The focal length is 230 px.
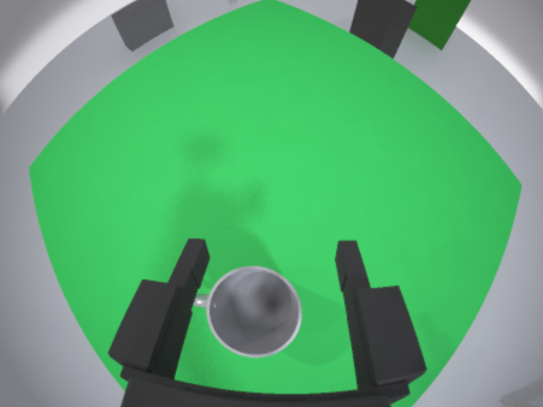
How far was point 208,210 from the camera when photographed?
0.35m

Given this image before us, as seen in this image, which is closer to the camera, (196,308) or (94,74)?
(196,308)

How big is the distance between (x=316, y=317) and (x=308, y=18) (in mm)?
742

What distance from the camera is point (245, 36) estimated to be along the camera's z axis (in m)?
0.50

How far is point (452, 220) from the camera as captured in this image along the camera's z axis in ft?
1.11

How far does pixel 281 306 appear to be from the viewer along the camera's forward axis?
30.5 centimetres

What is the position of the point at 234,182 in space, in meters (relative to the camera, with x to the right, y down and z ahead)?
(-0.059, -0.033, 0.368)

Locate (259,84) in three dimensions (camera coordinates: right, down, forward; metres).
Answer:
(-0.027, -0.241, 0.435)

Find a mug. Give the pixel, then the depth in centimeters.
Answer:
(253,311), 30.3 centimeters

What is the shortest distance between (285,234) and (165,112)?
0.34 m

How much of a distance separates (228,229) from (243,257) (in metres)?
0.05

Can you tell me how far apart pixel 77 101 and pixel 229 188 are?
2.43m

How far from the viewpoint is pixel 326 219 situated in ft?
1.14

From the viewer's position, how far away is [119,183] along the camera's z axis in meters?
0.37

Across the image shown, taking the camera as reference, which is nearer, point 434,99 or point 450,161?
point 450,161

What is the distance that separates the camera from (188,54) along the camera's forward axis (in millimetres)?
481

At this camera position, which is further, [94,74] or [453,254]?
[94,74]

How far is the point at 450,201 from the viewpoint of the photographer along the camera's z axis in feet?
1.15
